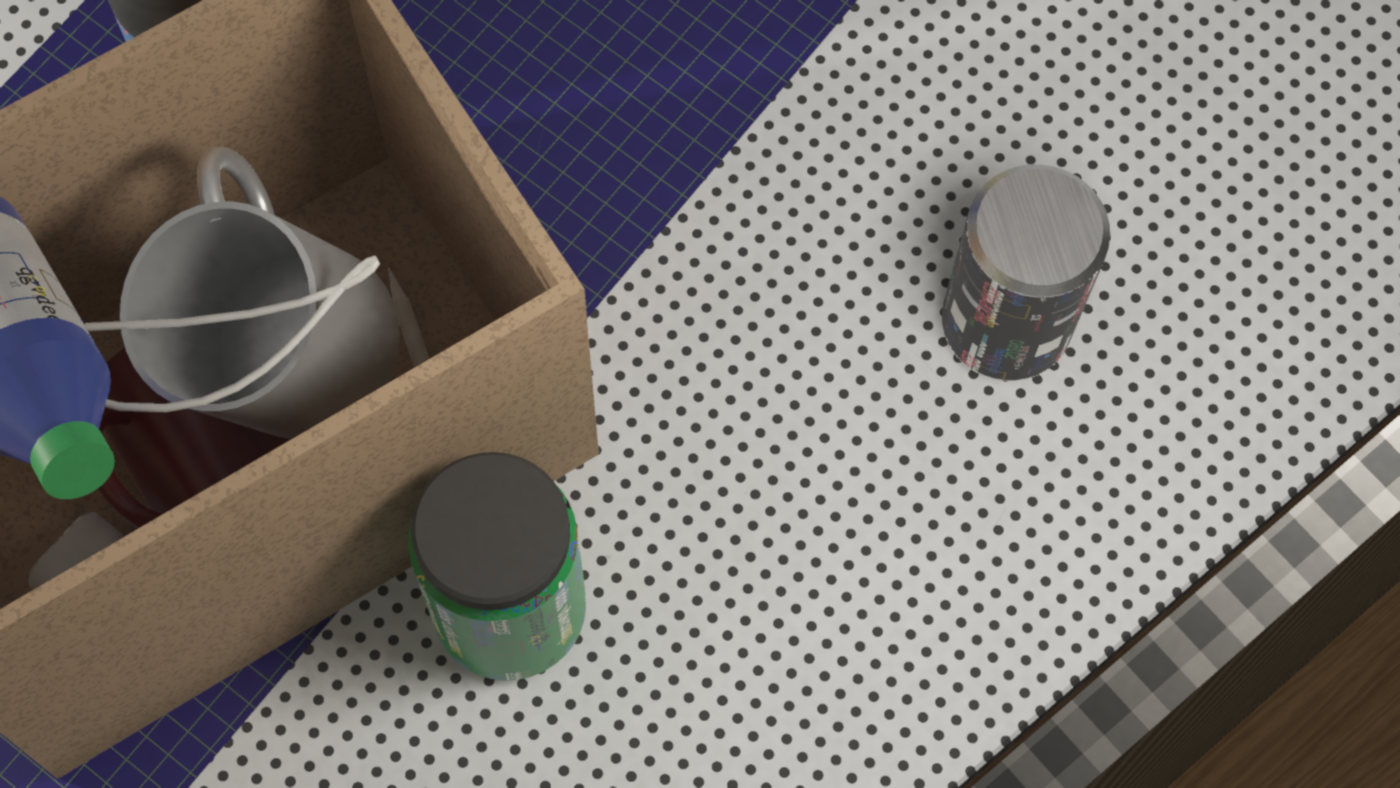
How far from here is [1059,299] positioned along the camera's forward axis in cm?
114.7

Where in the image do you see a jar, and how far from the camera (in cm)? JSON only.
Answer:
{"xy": [499, 565], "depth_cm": 107.3}

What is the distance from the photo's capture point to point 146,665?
1.116 m

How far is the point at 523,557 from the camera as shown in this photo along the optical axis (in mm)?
1075

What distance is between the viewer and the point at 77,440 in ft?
3.256

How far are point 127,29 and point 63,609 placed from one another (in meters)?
0.314

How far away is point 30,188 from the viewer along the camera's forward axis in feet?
3.633

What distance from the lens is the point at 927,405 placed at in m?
1.248

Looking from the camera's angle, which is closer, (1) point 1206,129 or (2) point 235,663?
(2) point 235,663

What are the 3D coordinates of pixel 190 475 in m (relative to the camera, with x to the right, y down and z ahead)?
(-0.233, 0.037, 1.148)

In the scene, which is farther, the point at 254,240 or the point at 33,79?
the point at 33,79

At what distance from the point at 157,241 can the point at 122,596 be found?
15.7 centimetres

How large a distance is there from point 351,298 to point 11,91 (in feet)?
1.029

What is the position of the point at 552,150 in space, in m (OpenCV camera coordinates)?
(-0.076, -0.125, 1.292)

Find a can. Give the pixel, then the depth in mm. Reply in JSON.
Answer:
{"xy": [1024, 271], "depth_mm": 1141}

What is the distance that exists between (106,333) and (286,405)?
0.215 meters

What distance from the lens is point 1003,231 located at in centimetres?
114.7

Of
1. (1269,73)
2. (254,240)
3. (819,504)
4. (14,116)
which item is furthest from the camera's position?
(1269,73)

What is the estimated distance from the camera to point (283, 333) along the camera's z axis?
115.5 cm
